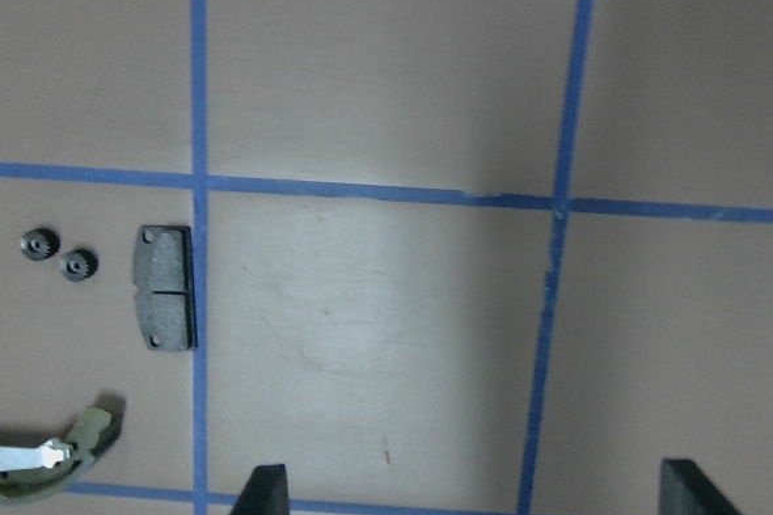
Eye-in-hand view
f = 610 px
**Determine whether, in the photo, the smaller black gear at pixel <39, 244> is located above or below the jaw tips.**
above

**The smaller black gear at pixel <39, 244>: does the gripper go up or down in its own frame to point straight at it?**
up

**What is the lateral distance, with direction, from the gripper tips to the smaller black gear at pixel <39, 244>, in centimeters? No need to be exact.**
27 to the left

